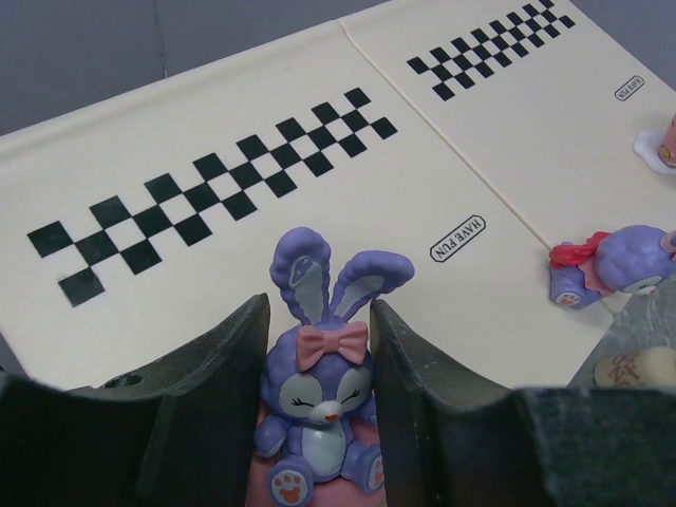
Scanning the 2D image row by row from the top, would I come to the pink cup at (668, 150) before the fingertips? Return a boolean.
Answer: true
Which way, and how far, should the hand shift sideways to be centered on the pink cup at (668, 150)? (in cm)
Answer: 22.5 cm to the right
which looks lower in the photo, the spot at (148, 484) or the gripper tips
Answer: the spot at (148, 484)
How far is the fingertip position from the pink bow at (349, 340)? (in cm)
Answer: 3.0 cm
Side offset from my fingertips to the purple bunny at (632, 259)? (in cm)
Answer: 13.3 cm to the right
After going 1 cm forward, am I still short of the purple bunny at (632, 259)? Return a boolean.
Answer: true
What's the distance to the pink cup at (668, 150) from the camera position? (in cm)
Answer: 27.2 cm
